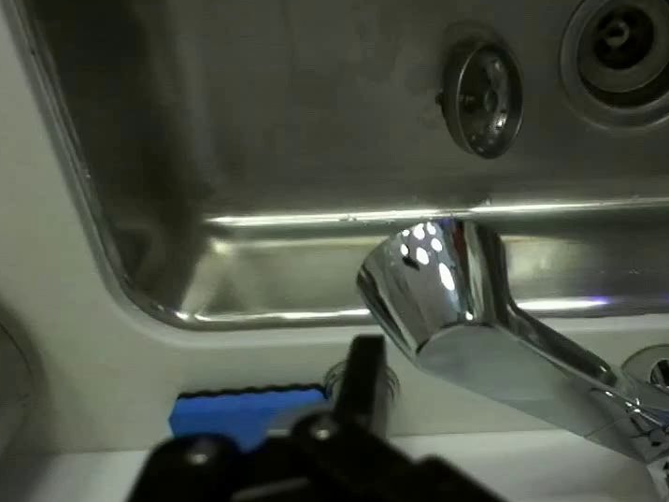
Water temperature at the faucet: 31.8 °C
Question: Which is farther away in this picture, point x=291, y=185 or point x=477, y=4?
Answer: point x=291, y=185

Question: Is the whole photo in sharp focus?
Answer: No, the image is rather soft, and the dark gripper at the bottom is blurry.

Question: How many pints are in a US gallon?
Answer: 8 pints

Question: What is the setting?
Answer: A stainless steel kitchen sink

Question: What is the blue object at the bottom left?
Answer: It looks like a blue sponge with a dark scrubbing layer.

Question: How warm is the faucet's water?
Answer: The faucet's water is 31.8 °C.

